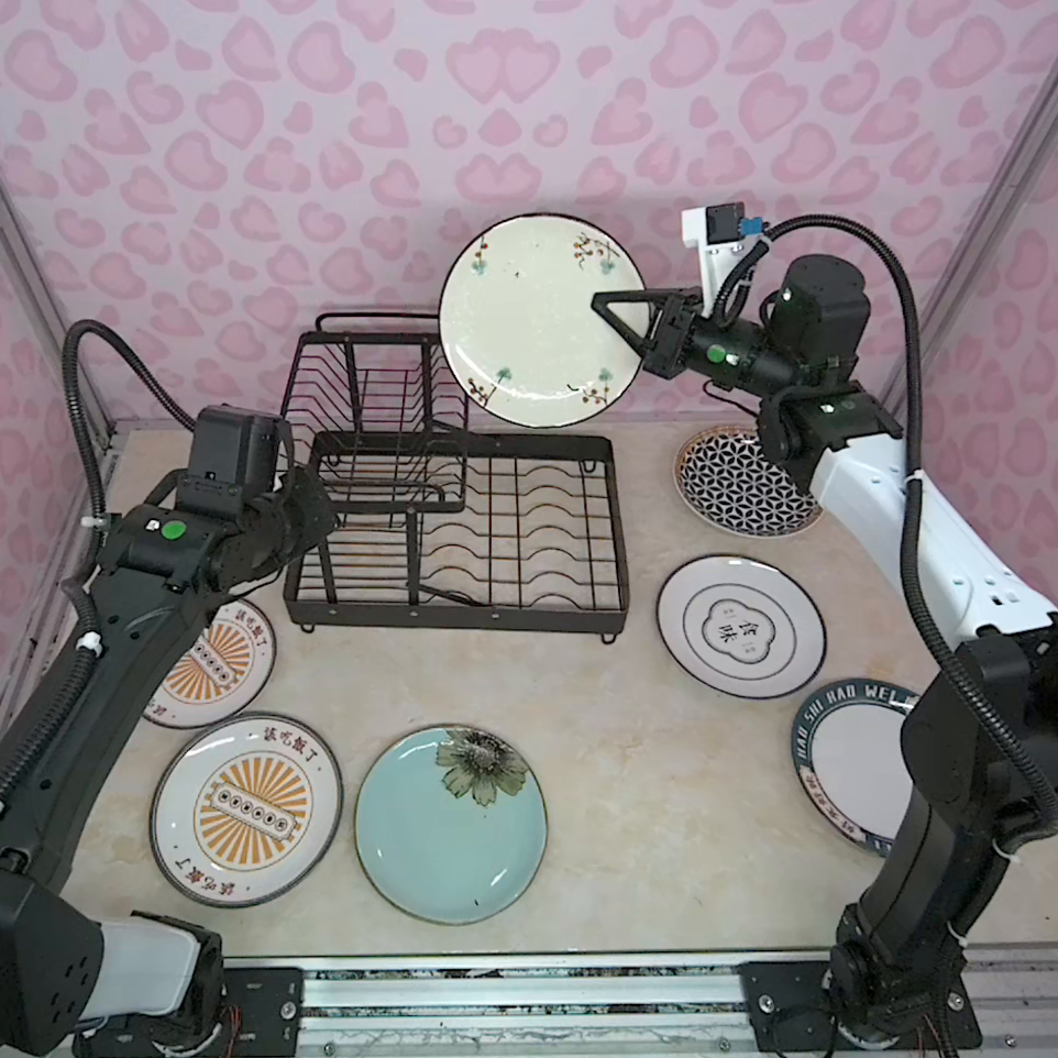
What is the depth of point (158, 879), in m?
0.81
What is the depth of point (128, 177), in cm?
96.9
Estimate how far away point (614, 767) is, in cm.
90.1
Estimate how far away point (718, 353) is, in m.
0.70
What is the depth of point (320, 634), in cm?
100.7
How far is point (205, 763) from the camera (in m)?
0.90
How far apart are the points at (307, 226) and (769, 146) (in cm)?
55.8
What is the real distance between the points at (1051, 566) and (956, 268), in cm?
38.9
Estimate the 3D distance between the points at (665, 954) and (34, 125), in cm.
109.4
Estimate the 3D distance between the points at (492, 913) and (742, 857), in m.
0.27
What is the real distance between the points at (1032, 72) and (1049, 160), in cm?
10.2
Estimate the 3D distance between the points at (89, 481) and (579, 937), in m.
0.61
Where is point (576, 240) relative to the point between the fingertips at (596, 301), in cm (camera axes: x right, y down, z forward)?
-2.2, -5.0, -2.3
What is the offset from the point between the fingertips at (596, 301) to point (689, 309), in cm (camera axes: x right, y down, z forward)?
6.8, 2.1, -6.1
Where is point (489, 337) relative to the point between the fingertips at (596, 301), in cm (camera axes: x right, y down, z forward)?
-9.8, 2.9, 2.2
